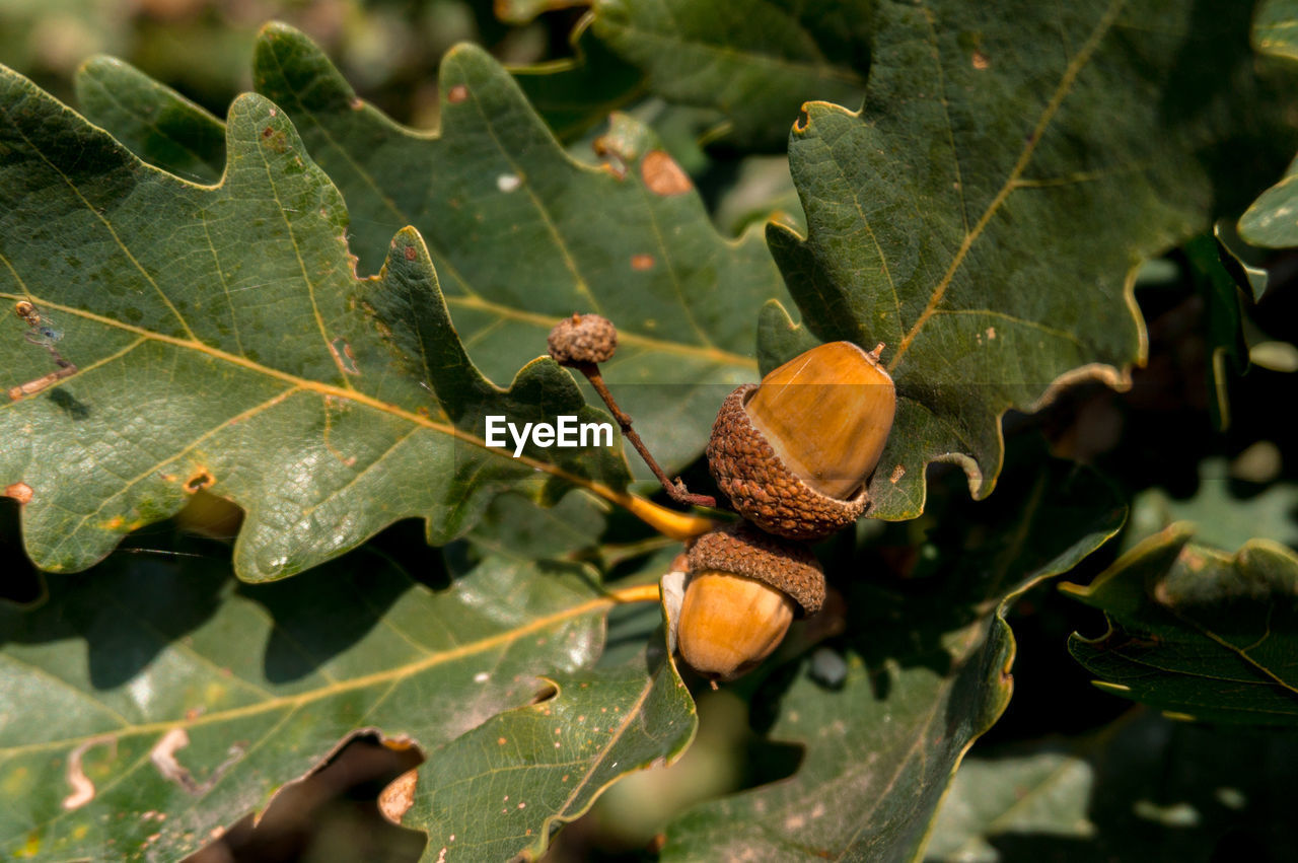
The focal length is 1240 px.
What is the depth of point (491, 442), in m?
0.15
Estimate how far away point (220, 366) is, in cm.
13.9
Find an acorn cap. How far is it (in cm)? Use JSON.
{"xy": [770, 479], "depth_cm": 13.1}
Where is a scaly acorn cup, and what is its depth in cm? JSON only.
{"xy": [803, 440], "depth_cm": 13.0}
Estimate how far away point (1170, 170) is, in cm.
11.7
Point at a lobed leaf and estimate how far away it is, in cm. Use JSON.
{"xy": [538, 227], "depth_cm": 17.2}
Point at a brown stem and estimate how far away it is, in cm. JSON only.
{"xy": [639, 444], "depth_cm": 13.8}
